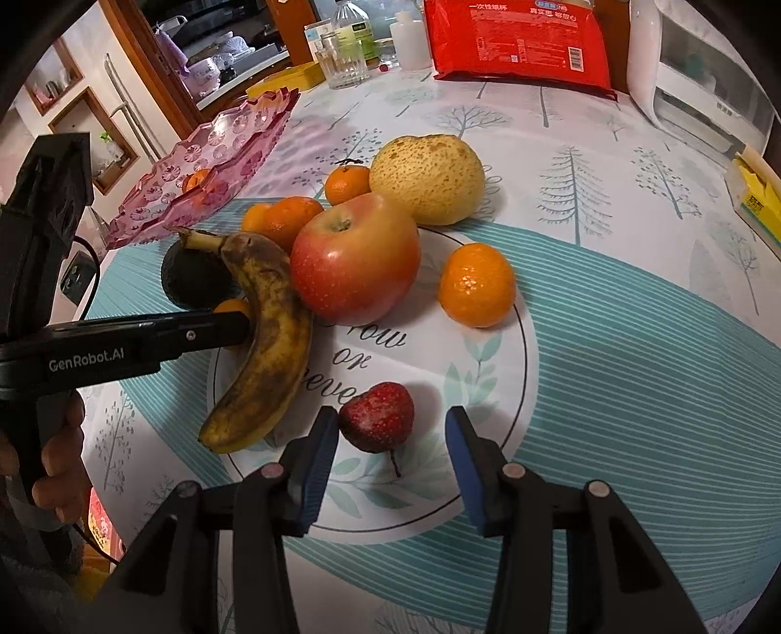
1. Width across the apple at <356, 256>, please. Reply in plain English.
Side to side, the width of the apple at <356, 256> is about 0.064 meters.
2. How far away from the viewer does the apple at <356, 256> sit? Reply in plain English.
The range from the camera to the apple at <356, 256> is 0.121 meters.
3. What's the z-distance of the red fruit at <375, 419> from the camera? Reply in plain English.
From the lens, the red fruit at <375, 419> is about 0.113 meters away.
